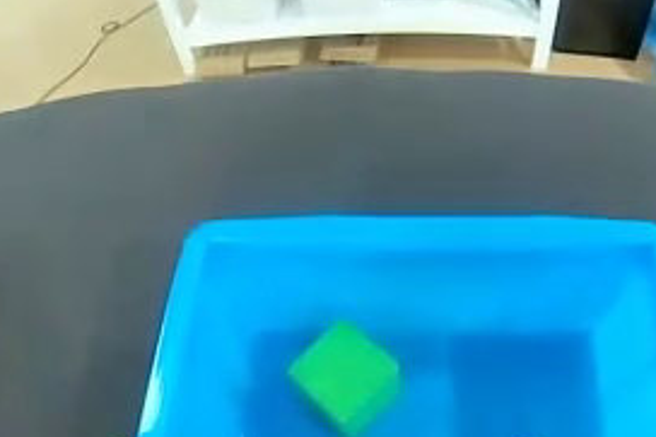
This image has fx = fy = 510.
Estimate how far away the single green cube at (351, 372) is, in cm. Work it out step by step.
Physical size ≈ 3.3 cm
Endpoints: (315, 409), (380, 344)
Size in pixels = sqrt((380 - 315)^2 + (409 - 344)^2) = 92 px
Depth = focal length * physical size / size in pixels = 510 * 3.3 / 92 = 18.3 cm
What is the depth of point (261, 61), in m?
1.432
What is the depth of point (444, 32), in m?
1.440
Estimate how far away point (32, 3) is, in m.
2.067
